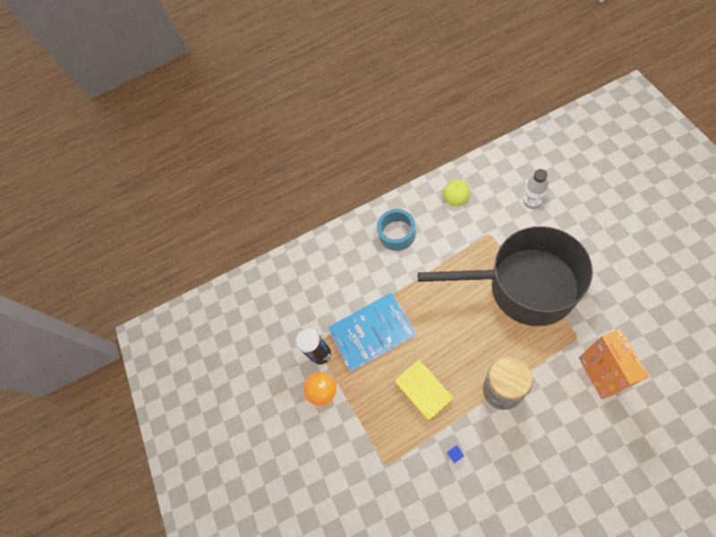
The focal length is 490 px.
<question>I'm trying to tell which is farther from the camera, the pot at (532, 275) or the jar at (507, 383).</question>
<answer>The pot, it's more distant.</answer>
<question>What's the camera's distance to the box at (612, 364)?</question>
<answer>The camera is 0.918 meters from the box at (612, 364).</answer>
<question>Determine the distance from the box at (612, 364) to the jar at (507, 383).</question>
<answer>They're about 0.196 meters apart.</answer>
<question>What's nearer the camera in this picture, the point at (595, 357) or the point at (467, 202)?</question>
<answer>Pretty sure it's the point at (595, 357).</answer>
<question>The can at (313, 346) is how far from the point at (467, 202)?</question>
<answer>The distance is about 0.554 meters.</answer>
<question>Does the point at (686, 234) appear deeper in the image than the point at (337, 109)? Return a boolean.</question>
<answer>false</answer>
